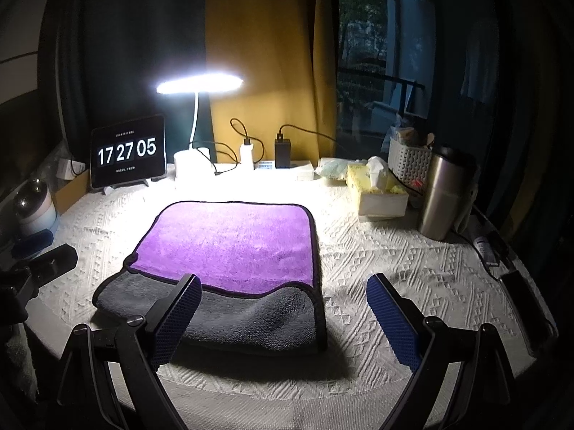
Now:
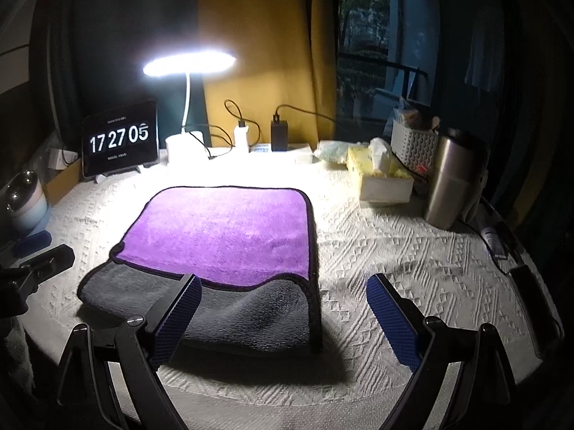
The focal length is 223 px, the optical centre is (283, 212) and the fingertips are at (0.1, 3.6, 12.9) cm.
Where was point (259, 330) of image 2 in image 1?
[271, 331]
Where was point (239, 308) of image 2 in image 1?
[252, 312]
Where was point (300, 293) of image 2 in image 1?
[306, 298]
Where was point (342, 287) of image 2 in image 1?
[343, 294]
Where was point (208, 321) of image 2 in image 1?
[224, 325]
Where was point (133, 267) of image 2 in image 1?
[147, 276]
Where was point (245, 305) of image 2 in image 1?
[257, 310]
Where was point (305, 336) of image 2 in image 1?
[312, 335]
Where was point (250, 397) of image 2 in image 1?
[263, 393]
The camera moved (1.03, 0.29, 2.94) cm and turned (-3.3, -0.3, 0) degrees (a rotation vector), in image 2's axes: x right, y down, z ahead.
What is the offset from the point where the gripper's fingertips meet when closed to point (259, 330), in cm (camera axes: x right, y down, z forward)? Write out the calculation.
Match in image 1: (271, 331)
Lens distortion: too large to triangulate
Depth by eye: about 18.1 cm
Right of the camera: about -2.2 cm
Down from the camera: about 10.7 cm
Offset = (right, down, depth) - fingertips = (-2.2, 10.7, 18.1) - (0.1, 3.6, 12.9) = (-2.3, 7.1, 5.2) cm
Between the fingers? no
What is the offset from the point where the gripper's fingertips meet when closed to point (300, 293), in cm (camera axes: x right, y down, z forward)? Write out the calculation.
Match in image 1: (306, 298)
Lens distortion: small
Without the rotation = (306, 298) rotated by (3.3, 0.3, 0) degrees = (307, 284)
Disparity in y = 284 - 293 = -9 px, too small to triangulate
Depth by eye: about 21.0 cm
Right of the camera: about 1.6 cm
Down from the camera: about 8.0 cm
Offset = (right, down, depth) - fingertips = (1.6, 8.0, 21.0) - (0.1, 3.6, 12.9) = (1.5, 4.4, 8.1) cm
Between the fingers? no
